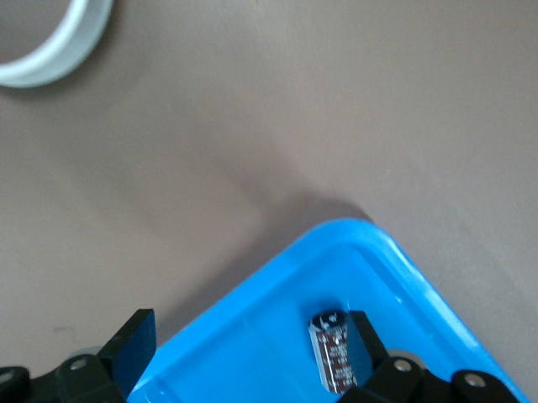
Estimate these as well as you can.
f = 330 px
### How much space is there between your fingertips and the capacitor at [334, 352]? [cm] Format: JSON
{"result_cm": 7}

